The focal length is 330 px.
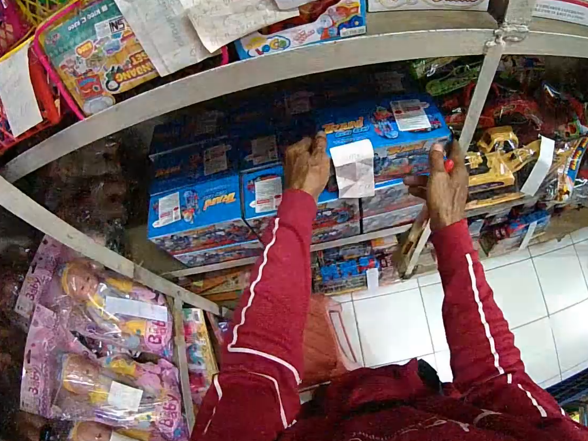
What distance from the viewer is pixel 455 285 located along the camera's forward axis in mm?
358

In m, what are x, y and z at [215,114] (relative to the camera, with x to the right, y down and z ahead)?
(-0.188, -0.247, 0.727)

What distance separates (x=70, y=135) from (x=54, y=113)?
0.04m

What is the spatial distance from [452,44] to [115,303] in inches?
31.06

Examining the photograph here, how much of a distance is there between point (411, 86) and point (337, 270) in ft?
2.19

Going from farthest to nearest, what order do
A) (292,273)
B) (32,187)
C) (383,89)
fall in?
1. (32,187)
2. (383,89)
3. (292,273)

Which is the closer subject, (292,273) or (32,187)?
(292,273)

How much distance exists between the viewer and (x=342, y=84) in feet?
2.24

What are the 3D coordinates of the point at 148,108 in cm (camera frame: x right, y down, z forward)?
(-16.1, -12.0, 31.6)

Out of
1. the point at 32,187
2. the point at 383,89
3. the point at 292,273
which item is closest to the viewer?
the point at 292,273

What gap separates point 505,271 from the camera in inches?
47.70

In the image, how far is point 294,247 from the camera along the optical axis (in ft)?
1.33

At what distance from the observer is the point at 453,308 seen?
360mm

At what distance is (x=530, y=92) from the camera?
62.5 centimetres

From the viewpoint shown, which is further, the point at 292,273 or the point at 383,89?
the point at 383,89

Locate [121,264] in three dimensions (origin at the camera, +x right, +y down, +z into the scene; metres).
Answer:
(-0.337, 0.085, 0.568)

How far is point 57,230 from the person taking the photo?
416 mm

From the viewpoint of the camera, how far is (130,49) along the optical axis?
270 mm

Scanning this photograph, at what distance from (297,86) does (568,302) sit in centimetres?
158.2

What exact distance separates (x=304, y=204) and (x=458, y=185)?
0.20 metres

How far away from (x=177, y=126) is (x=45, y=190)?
55.3 cm

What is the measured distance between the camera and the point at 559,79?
0.61m
